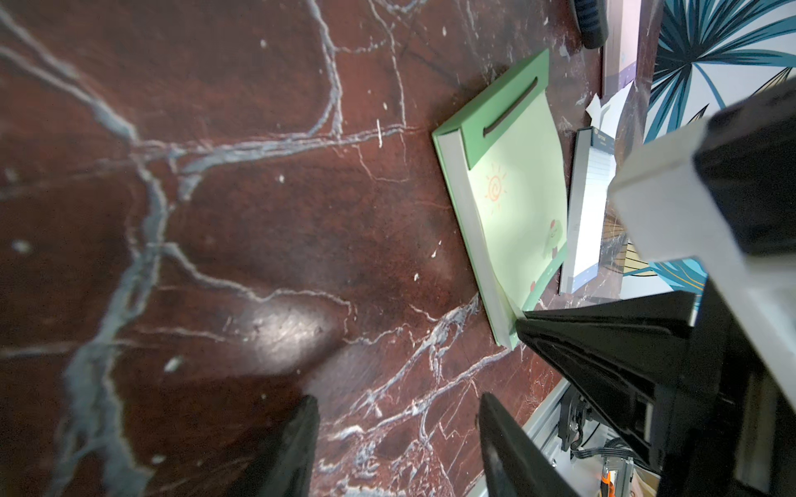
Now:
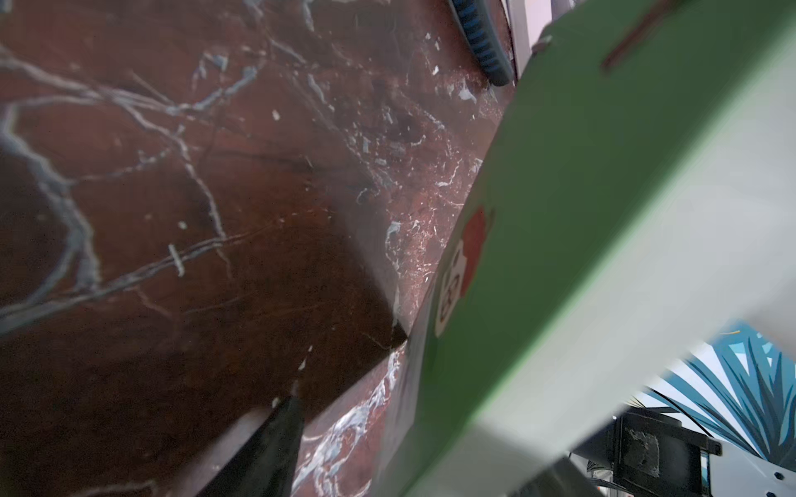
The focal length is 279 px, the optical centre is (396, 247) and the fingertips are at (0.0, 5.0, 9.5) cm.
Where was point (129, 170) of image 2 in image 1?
[364, 50]
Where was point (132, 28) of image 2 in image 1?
out of view
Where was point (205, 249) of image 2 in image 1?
[394, 130]
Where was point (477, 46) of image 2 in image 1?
[582, 3]
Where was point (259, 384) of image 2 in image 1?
[409, 257]
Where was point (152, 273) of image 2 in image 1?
[366, 139]
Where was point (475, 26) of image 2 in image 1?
out of view
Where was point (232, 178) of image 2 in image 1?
[414, 77]
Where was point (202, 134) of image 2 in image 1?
[403, 34]
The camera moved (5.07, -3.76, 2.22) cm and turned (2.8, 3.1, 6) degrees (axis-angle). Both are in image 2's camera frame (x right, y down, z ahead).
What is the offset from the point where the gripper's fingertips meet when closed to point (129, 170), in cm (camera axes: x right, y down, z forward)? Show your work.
In image 1: (364, 50)
Lens distortion: small
Without the rotation = (364, 50) rotated by (-2.8, -3.1, -6) degrees = (331, 73)
Parallax in x = 331 - 129 = 202 px
Pixels from centre = 331 - 396 = -65 px
Depth = (focal length * move right - pixels from centre * move ahead) / parallax = (279 * 5.07 - (-65) * 2.22) / 202 = (1414.53 - (-144.3)) / 202 = 1558.83 / 202 = 7.7 cm
Right of the camera = (x - centre x) * depth / focal length = (129 - 396) * 7.7 / 279 = -7.4 cm
Down from the camera = (y - centre y) * depth / focal length = (170 - 247) * 7.7 / 279 = -2.1 cm
From the fingertips = (right, down, depth) - fingertips = (-7.4, -2.1, 7.7) - (0.0, 5.0, 9.5) = (-7.4, -7.1, -1.8) cm
Between the fingers? no
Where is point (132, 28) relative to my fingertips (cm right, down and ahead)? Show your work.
In image 1: out of view, so can't triangulate
Depth by eye ≈ 7.6 cm
Right of the camera ≈ -7.3 cm
Down from the camera ≈ -5.6 cm
From the fingertips = (right, down, depth) - fingertips = (-7.3, -5.6, 7.6) - (0.0, 5.0, 9.5) = (-7.3, -10.6, -1.9) cm
Between the fingers? no
